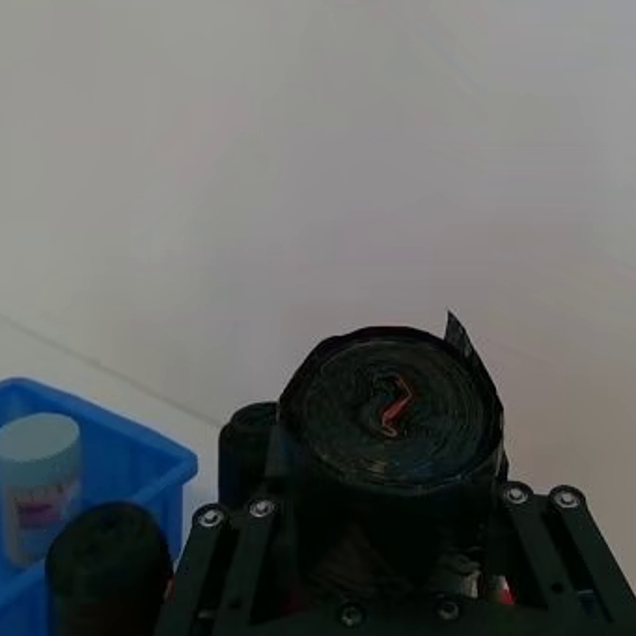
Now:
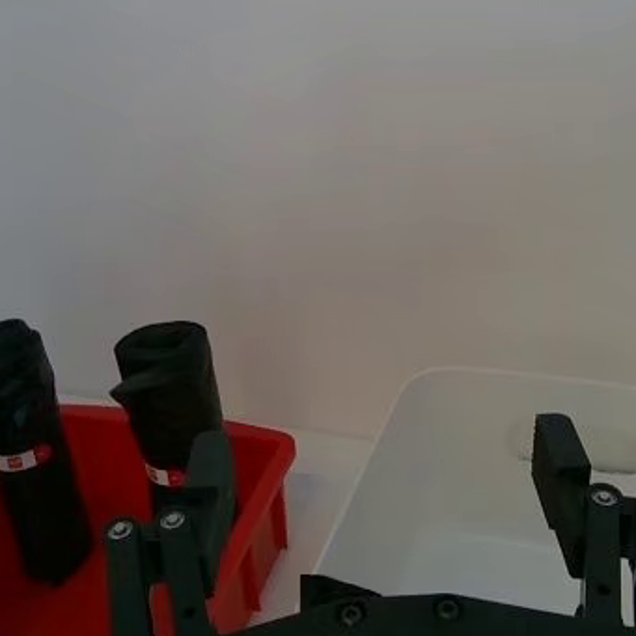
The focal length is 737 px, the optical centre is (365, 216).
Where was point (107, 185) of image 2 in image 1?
[389, 256]
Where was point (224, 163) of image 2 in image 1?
[535, 261]
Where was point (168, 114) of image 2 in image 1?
[481, 193]
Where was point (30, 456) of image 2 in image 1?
hidden
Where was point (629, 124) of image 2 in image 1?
out of view
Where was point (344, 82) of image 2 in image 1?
out of view
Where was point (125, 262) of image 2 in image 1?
hidden
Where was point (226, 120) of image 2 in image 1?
[550, 213]
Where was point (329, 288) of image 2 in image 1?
[630, 438]
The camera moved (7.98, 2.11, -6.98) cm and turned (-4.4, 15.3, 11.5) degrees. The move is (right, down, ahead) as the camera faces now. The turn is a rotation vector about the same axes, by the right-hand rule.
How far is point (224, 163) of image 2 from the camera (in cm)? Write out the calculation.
In image 1: (535, 261)
Lens distortion: small
Corrected for the turn = (535, 261) rotated by (4.4, -15.3, -11.5) degrees = (336, 190)
Disparity in x = 336 - 224 = 112 px
Pixels from centre = 336 - 365 = -29 px
Depth = (focal length * move right - pixels from centre * move ahead) / disparity = (737 * 7.98 - (-29) * (-6.98)) / 112 = (5881.26 - 202.42) / 112 = 5678.84 / 112 = 50.7 cm
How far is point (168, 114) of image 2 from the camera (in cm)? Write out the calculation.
In image 1: (481, 193)
Lens distortion: small
Corrected for the turn = (481, 193) rotated by (4.4, -15.3, -11.5) degrees = (272, 133)
Disparity in x = 272 - 168 = 104 px
Pixels from centre = 272 - 365 = -93 px
Depth = (focal length * move right - pixels from centre * move ahead) / disparity = (737 * 7.98 - (-93) * (-6.98)) / 104 = (5881.26 - 649.14) / 104 = 5232.12 / 104 = 50.3 cm
